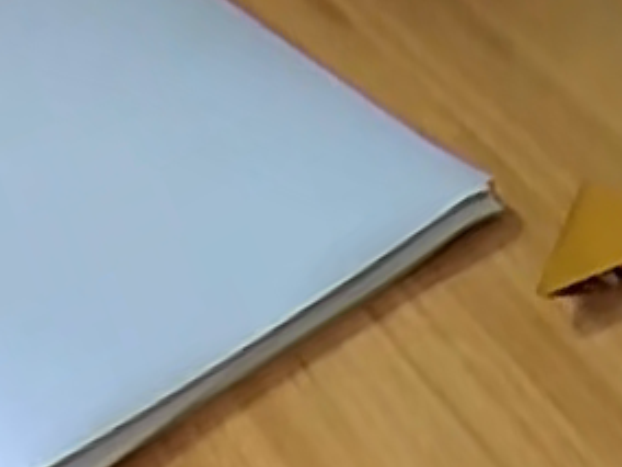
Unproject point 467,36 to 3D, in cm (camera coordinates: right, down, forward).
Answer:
(7.0, -8.8, 63.0)

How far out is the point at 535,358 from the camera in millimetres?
497

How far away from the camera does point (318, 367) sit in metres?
0.499

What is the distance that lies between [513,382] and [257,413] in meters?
0.088

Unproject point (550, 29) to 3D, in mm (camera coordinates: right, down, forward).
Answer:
(108, -92, 632)

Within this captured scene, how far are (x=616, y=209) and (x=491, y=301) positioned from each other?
0.064 meters

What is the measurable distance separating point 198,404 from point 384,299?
0.079 meters

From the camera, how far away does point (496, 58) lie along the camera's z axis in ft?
2.046

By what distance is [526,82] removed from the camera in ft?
2.013

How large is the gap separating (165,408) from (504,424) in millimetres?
113

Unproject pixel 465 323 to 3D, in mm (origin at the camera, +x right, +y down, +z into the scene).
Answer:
(55, 32, 507)

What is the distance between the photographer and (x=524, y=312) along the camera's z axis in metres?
0.512

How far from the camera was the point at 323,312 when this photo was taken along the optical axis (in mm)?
508

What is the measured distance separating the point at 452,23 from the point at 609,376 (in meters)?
0.210

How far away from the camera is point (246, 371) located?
19.43 inches

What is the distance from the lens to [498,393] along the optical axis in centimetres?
48.5

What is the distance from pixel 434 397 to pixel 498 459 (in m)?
0.032

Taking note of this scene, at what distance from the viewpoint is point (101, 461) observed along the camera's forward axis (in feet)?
1.524
